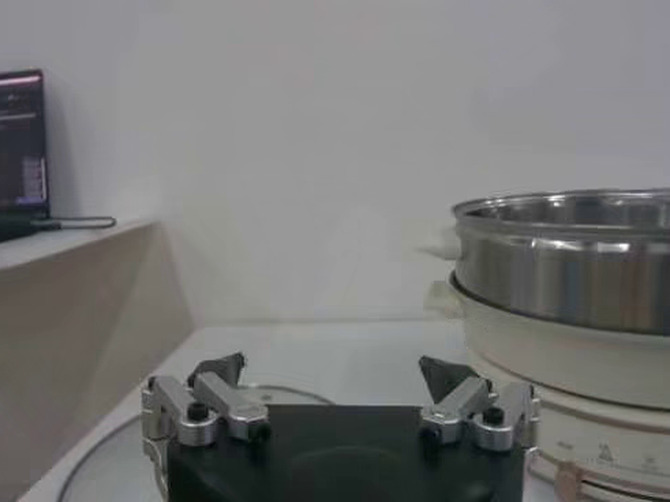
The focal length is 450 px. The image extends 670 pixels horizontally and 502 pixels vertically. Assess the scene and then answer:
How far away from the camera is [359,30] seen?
2.337ft

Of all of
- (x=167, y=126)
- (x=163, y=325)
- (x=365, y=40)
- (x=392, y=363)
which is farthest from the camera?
(x=163, y=325)

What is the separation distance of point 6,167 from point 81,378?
42.9cm

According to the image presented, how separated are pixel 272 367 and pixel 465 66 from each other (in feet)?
1.770

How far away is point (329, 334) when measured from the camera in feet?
2.360

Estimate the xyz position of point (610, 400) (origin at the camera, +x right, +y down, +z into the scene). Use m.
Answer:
(0.210, 0.114, 0.348)

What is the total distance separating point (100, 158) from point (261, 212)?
32.0 cm

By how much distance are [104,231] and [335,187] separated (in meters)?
0.362

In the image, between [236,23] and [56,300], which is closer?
[236,23]

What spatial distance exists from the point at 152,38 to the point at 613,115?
29.56 inches

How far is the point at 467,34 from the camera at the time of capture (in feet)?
2.273

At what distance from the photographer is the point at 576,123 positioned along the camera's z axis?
691mm

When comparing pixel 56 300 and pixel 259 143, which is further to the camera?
pixel 56 300

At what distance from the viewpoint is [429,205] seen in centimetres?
74.2

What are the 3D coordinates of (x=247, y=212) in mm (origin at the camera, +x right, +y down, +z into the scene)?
(-154, -68, 785)

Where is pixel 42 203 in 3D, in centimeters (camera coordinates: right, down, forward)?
(-51.6, -8.3, 76.5)

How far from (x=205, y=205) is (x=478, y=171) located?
0.466m

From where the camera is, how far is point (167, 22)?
749mm

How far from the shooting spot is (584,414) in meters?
0.358

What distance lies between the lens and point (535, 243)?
350mm

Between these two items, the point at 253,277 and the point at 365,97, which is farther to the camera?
the point at 253,277

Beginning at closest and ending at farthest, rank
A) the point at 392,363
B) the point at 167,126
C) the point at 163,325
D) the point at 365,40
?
1. the point at 392,363
2. the point at 365,40
3. the point at 167,126
4. the point at 163,325

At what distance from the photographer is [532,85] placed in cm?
69.1
